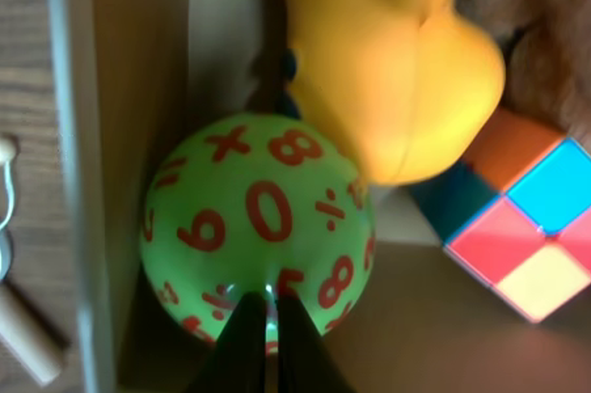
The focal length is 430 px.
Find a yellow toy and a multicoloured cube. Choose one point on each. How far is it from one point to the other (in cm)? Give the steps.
Yellow toy: pixel (396, 85), depth ~ 11.1 cm
Multicoloured cube: pixel (539, 223), depth ~ 13.3 cm
Difference in the image plane ~ 6.5 cm
Depth difference = 13.3 - 11.1 = 2.2 cm
Total distance = sqrt(difference in the image plane**2 + depth difference**2) = sqrt(6.5**2 + 2.2**2) = 6.9 cm
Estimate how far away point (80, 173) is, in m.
0.077
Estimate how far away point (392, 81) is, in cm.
11.0
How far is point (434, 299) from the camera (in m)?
0.158
